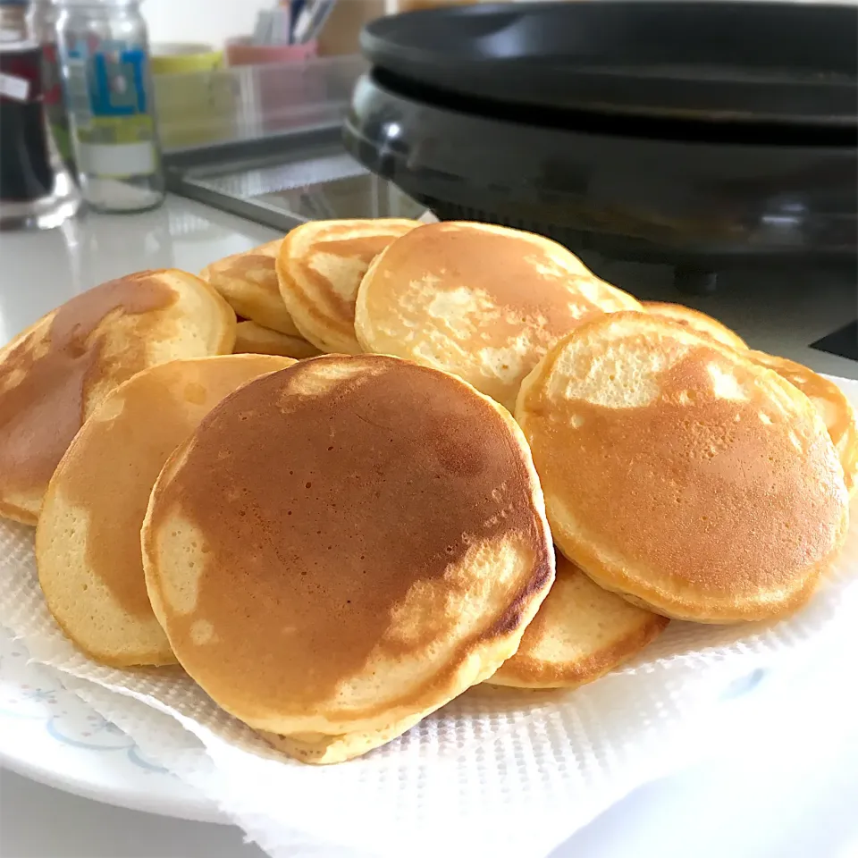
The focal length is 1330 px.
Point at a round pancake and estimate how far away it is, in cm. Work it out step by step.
Pixel: (346, 544)
Endpoints: (160, 616), (535, 473)
Span in the image = sqrt((535 - 160)**2 + (616 - 473)**2) = 401 px
Actual span ~ 9.5 cm
Distance = focal length * actual span / span in the image = 1330 * 9.5 / 401 = 31.5 cm
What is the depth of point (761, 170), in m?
0.39
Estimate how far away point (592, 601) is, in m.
0.33
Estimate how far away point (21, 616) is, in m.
0.33
